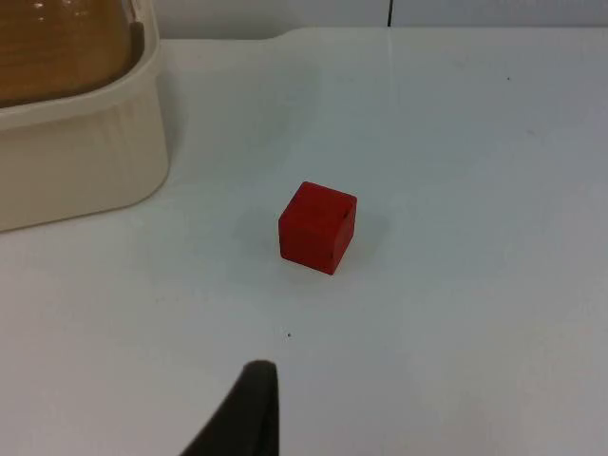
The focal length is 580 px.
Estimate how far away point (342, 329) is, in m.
0.442
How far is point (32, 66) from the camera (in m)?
0.408
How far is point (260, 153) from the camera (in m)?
0.580
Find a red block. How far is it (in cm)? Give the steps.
Pixel: (316, 228)
Opposite edges: (303, 264), (329, 188)
Size in pixels = sqrt((329 - 303)**2 + (264 - 188)**2) = 80 px
Physical size ~ 6.6 cm
Depth = focal length * physical size / size in pixels = 580 * 6.6 / 80 = 47.9 cm
